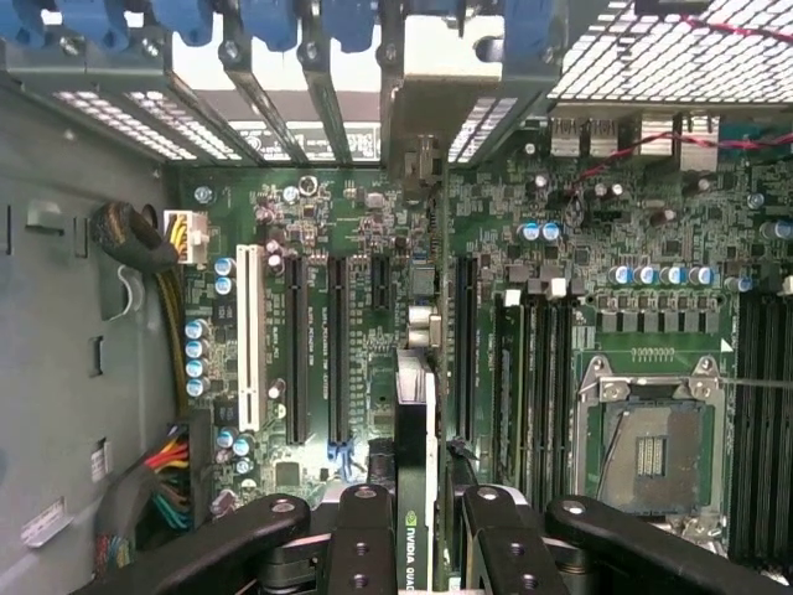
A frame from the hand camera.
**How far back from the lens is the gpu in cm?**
13.0 cm

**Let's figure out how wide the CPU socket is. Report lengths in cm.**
7.7 cm

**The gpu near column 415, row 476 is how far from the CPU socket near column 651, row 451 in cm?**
17.1 cm

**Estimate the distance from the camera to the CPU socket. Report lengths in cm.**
24.4 cm

